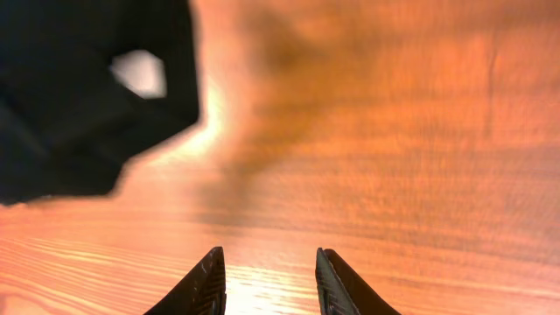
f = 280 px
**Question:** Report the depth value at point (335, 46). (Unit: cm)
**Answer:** 29.7 centimeters

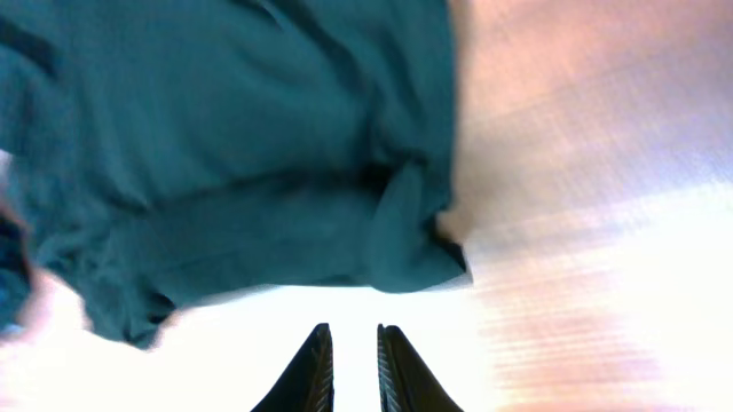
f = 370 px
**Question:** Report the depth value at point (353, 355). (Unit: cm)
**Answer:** 35.3 centimeters

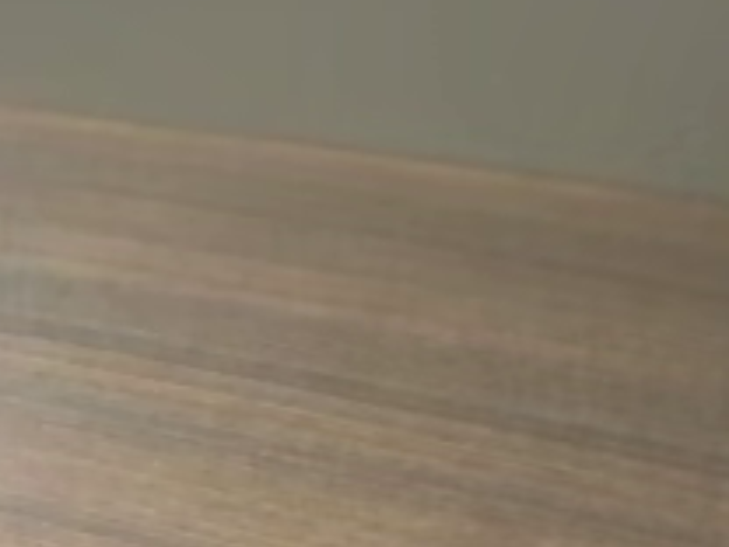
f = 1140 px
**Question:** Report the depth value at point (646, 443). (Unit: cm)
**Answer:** 42.5 centimeters

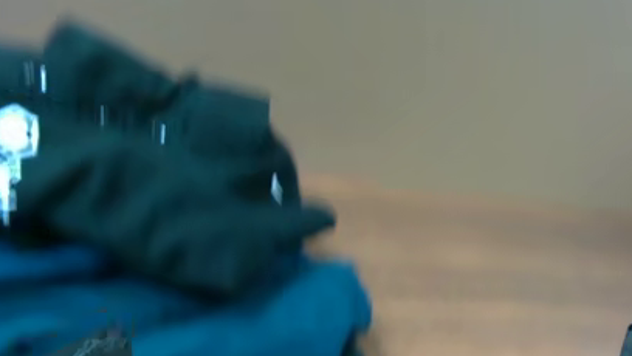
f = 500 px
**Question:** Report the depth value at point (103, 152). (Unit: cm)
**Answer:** 26.9 centimeters

